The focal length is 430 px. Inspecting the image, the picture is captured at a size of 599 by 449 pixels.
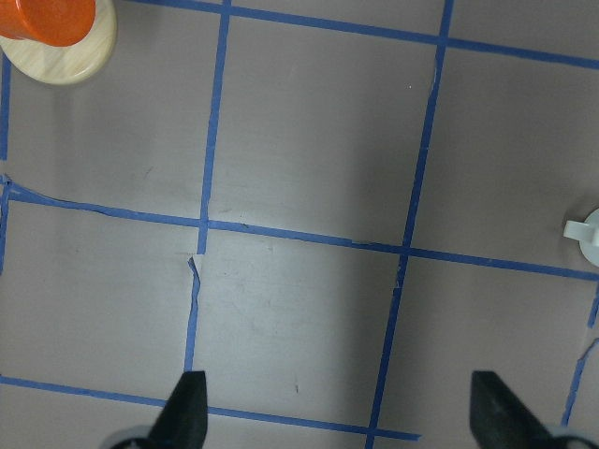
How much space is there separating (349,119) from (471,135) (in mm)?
140

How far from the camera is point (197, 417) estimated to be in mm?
134

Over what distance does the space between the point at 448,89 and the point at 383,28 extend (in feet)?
0.326

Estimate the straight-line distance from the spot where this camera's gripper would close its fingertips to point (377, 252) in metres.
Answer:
0.368

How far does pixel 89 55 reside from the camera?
476mm

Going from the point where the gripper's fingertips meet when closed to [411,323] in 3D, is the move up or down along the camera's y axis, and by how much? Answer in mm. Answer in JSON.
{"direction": "down", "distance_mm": 62}

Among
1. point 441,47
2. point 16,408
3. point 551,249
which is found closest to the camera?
point 441,47

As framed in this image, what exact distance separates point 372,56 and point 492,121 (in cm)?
15.5

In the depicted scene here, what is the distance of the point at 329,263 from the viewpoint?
1.712 feet

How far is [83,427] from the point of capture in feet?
1.840

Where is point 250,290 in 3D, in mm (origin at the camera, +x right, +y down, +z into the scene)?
(-63, 78, 528)

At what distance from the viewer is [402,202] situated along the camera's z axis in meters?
0.509

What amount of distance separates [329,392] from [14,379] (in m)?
0.402

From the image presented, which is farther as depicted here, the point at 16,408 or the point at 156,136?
the point at 16,408

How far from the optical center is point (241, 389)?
0.550 meters

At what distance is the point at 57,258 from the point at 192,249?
0.540 ft

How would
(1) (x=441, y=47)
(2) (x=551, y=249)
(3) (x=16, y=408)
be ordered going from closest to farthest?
(1) (x=441, y=47) → (2) (x=551, y=249) → (3) (x=16, y=408)

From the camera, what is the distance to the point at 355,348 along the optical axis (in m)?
0.539

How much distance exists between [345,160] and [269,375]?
28.3 centimetres

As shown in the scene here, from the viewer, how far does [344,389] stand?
548mm

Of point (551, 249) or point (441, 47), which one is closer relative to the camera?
point (441, 47)

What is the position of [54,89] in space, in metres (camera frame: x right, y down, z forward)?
(-0.281, -0.156, 0.493)

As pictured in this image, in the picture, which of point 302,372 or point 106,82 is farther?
point 302,372

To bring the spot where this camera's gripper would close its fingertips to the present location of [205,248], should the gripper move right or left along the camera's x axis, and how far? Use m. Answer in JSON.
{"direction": "left", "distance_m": 0.128}

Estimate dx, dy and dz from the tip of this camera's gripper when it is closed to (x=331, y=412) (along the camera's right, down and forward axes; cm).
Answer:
(2.6, 18.1, 39.3)

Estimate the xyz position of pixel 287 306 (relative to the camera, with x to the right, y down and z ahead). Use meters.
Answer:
(-0.017, 0.098, 0.531)

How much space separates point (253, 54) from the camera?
0.484 meters
